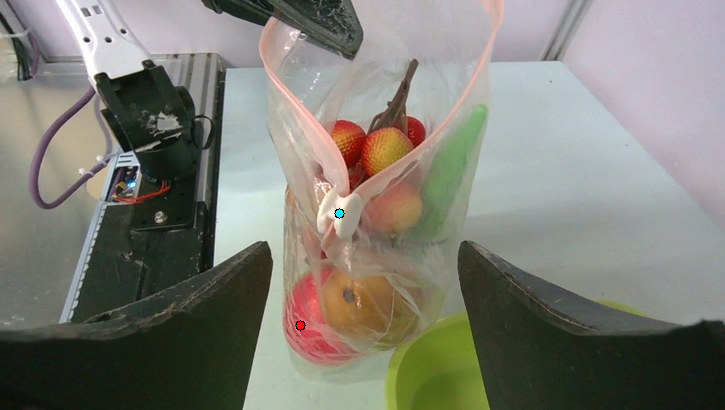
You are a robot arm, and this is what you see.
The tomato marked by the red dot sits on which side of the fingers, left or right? left
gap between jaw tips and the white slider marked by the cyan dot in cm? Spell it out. four centimetres
